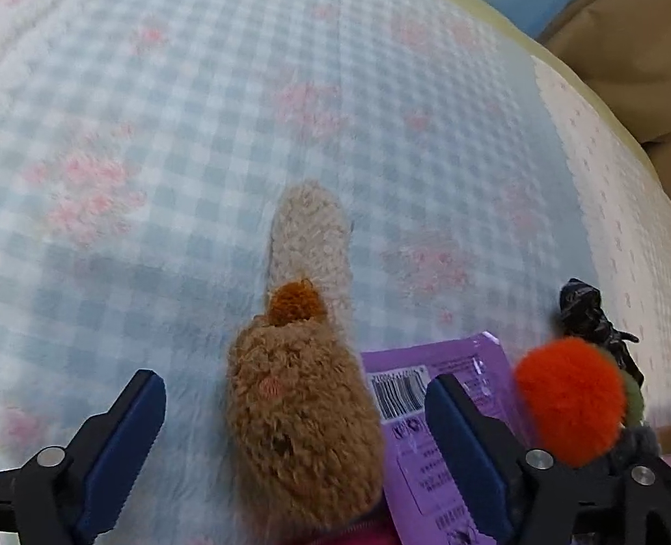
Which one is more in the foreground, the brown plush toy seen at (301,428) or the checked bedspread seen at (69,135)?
the brown plush toy
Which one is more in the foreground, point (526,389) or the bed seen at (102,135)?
the bed seen at (102,135)
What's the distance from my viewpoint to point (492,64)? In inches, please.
roughly 13.5 in
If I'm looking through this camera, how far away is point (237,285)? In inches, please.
roughly 5.9 in
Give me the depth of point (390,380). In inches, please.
roughly 6.2 in
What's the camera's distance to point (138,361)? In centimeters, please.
roughly 12.3 cm
